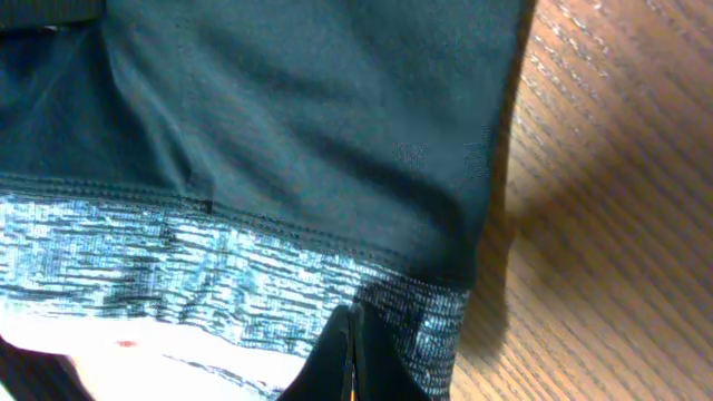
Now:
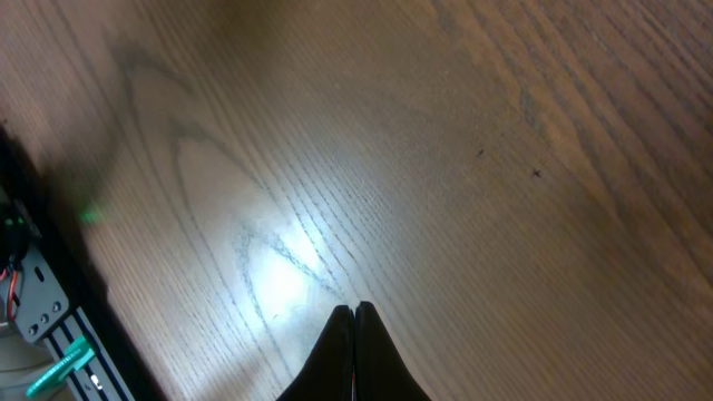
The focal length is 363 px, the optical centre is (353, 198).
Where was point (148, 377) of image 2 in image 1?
out of view
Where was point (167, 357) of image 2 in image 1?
out of view
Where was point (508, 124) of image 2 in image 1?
out of view
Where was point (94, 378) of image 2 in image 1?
out of view
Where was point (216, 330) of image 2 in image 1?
out of view
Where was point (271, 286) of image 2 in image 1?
out of view
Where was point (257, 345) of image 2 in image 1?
out of view
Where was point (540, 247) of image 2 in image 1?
out of view
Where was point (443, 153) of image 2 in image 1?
[699, 197]
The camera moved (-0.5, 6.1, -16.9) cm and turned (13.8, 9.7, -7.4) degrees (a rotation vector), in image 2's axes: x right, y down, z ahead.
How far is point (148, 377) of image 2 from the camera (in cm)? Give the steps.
Same point in image 1: out of view, so can't triangulate
Estimated depth ≈ 33.1 cm
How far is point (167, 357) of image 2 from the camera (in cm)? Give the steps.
Same point in image 1: out of view, so can't triangulate
Estimated depth ≈ 32.5 cm
